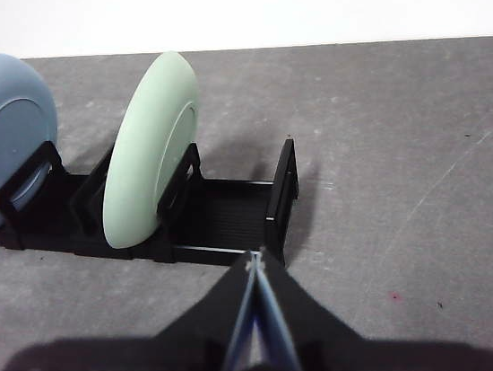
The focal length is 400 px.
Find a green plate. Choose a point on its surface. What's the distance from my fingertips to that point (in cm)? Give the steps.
Where the fingertips would meet: pixel (256, 260), depth ≈ 13.4 cm
Green plate: pixel (150, 152), depth ≈ 32.0 cm
Ahead = object depth − fingertip depth = 32.0 − 13.4 = 18.6 cm
Right of the fingertips ≈ -8.4 cm
Down from the fingertips ≈ -5.0 cm
Total distance = √(ahead² + right² + down²) = √(18.6² + (-8.4)² + (-5.0)²) = 21.0 cm
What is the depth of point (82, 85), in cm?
76.0
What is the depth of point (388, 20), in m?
0.71
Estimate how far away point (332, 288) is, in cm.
37.5
